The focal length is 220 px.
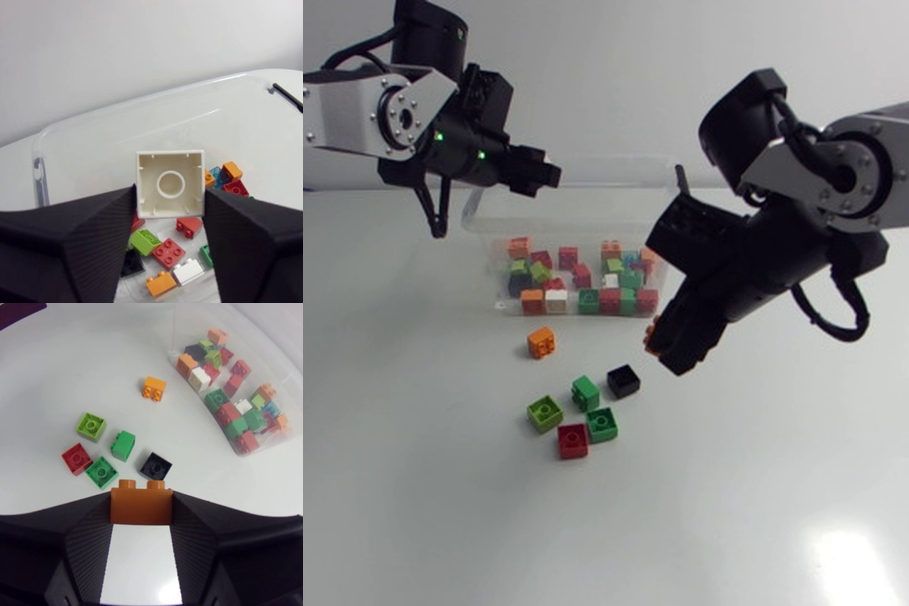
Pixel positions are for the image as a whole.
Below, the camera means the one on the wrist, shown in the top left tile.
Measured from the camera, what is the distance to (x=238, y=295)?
58 mm

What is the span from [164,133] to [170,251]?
0.151 meters

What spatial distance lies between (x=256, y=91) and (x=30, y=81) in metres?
0.418

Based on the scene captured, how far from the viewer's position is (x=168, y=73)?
1.719 ft

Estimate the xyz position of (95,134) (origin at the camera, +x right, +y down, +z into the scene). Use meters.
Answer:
(-0.058, -0.017, 0.220)

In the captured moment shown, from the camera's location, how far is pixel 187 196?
10.2cm

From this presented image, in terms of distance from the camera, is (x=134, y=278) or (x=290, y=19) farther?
(x=290, y=19)

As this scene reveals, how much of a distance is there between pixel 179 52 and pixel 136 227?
1.342ft

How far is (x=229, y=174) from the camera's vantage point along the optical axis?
320 mm

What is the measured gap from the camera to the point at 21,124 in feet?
1.463

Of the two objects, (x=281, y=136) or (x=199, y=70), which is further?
(x=199, y=70)

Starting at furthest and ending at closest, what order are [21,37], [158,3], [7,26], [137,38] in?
1. [137,38]
2. [158,3]
3. [21,37]
4. [7,26]

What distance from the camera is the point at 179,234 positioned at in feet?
0.964

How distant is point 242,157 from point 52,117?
413 millimetres

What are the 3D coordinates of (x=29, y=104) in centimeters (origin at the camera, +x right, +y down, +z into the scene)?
(-27.3, -9.7, 42.4)

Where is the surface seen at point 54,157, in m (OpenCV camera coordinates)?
(-0.099, 0.008, 0.209)

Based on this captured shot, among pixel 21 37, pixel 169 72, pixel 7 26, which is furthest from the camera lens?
pixel 169 72

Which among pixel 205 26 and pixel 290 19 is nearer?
pixel 205 26

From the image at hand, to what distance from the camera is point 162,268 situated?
26.3 centimetres

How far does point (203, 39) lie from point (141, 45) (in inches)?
6.64

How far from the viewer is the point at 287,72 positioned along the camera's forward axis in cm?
60.8

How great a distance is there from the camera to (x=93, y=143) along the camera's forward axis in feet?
0.736

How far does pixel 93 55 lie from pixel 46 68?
4.00 inches
